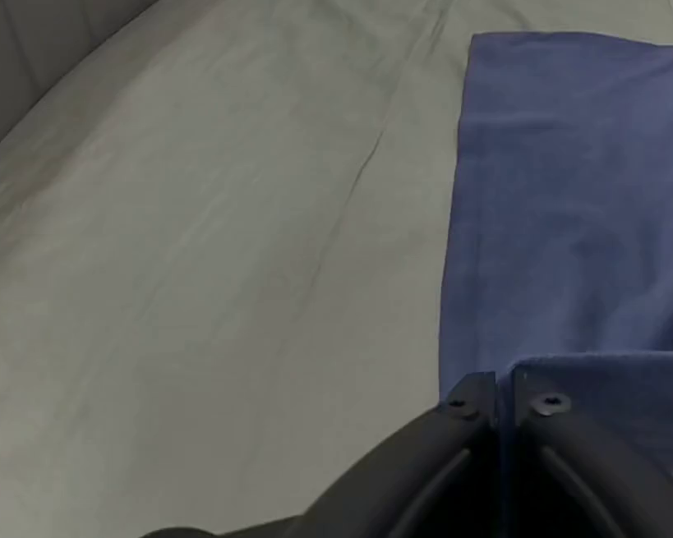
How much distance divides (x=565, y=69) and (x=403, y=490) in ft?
1.32

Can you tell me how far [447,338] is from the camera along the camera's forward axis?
23.5 cm

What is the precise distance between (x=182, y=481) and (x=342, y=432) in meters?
0.09

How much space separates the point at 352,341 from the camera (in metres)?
0.25

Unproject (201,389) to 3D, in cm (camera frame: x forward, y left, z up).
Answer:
(25.6, 7.7, -6.7)

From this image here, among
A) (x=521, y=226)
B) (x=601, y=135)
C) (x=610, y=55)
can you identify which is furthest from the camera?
(x=610, y=55)

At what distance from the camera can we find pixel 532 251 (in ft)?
0.82

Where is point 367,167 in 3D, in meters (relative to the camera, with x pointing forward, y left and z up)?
(0.331, -0.021, 0.072)

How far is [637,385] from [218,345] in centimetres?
21.7

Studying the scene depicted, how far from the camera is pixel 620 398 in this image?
0.403 ft

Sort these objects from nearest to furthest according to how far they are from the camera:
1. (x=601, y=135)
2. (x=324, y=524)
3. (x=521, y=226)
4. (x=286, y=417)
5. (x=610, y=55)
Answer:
(x=324, y=524)
(x=286, y=417)
(x=521, y=226)
(x=601, y=135)
(x=610, y=55)

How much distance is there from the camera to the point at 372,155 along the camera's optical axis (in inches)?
13.31

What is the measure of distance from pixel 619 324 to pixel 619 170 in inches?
4.98

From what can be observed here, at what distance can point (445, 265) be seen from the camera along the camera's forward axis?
263 mm

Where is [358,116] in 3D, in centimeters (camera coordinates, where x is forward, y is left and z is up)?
(37.4, -1.5, 12.4)

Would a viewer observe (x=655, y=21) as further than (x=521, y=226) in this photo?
Yes

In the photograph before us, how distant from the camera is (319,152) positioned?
354 millimetres

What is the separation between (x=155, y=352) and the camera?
278 millimetres

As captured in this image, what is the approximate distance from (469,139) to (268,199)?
0.15 m

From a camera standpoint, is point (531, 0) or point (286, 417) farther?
point (531, 0)

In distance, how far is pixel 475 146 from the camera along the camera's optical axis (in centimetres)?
31.6

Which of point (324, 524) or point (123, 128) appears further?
point (123, 128)

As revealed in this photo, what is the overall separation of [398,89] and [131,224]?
25.0cm
